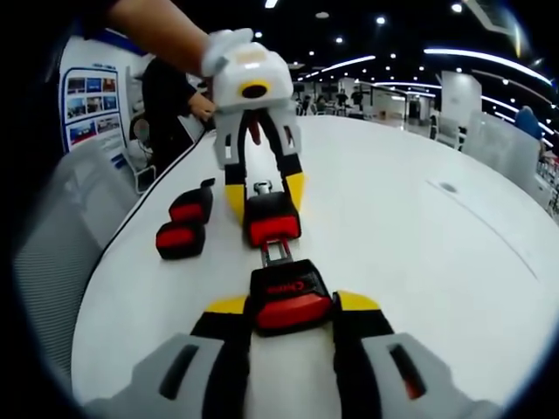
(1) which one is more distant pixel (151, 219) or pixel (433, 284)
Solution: Pixel (151, 219)
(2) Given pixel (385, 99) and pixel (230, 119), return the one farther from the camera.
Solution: Pixel (385, 99)
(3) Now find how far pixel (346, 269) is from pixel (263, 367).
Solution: Approx. 4.0 inches
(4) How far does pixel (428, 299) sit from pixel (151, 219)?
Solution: Approx. 14.2 inches
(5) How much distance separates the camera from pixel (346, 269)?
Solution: Approx. 5.7 inches
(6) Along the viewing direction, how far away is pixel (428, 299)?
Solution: Approx. 4.1 inches
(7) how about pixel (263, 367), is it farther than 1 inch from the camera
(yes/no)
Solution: Yes
